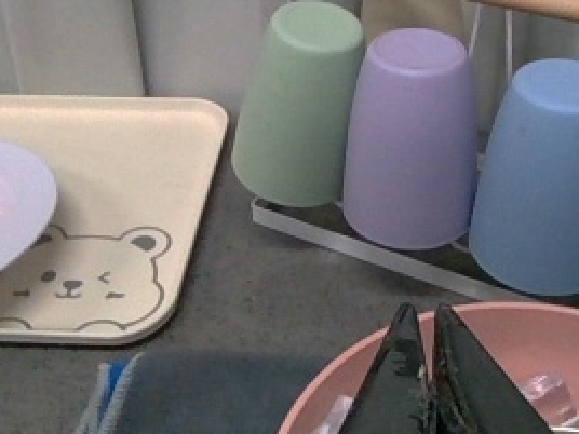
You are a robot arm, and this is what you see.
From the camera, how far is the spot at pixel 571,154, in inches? Along the camera's viewing axis, the spot at pixel 571,154 is 15.8 in out.
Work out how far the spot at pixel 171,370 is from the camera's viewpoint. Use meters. The z-distance from the camera to the spot at pixel 171,370 is 0.460 m.
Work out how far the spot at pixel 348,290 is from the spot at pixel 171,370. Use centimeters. The straight-line distance between the spot at pixel 348,290 and the spot at pixel 171,370 is 12.9 cm.
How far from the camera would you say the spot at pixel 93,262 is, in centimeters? The range from the camera to the spot at pixel 93,262 is 56.5 cm.
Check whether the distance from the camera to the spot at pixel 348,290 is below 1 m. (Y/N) Y
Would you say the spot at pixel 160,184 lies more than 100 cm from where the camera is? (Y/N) N
